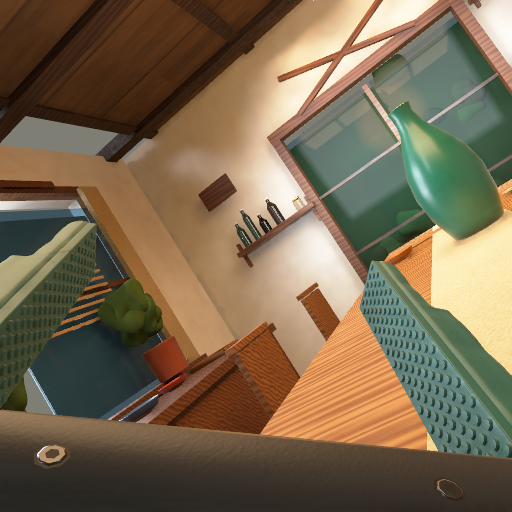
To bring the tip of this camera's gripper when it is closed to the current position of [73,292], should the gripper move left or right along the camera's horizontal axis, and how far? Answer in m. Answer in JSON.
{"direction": "left", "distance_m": 0.058}

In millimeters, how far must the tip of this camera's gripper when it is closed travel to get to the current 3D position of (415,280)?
1817

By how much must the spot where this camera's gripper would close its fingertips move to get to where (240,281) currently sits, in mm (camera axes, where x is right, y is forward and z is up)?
(-160, 4998, -273)

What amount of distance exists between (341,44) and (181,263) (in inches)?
107.70

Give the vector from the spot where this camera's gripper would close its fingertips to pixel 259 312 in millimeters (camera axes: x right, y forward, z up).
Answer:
(48, 4966, -607)

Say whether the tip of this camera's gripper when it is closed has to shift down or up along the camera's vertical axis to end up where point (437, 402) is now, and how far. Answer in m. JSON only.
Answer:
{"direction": "down", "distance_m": 0.037}

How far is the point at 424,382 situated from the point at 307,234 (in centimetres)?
476.4

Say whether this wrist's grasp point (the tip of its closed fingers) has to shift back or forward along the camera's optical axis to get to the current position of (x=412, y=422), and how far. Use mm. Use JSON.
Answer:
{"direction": "forward", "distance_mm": 466}

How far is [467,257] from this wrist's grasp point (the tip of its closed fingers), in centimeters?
157.5

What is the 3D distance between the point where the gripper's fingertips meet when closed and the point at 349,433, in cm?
65.8

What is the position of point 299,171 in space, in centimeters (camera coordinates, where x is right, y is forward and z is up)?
(42.7, 468.5, 83.0)

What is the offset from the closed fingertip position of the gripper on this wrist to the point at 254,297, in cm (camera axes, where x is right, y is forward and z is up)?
(-0.7, 496.4, -44.5)

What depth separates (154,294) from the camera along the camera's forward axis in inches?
163.33

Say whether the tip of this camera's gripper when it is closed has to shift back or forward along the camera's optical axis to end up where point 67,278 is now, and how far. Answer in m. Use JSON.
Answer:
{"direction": "back", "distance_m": 0.043}

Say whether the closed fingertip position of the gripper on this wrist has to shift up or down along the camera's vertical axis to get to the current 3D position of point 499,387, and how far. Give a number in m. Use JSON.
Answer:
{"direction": "down", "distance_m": 0.029}

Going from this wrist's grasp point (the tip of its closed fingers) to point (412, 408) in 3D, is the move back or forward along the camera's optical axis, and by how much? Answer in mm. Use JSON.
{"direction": "forward", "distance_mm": 512}

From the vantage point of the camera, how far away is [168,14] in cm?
365.7

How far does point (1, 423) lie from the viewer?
71mm

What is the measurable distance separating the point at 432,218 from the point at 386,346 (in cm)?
209.6

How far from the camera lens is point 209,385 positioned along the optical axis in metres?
2.594
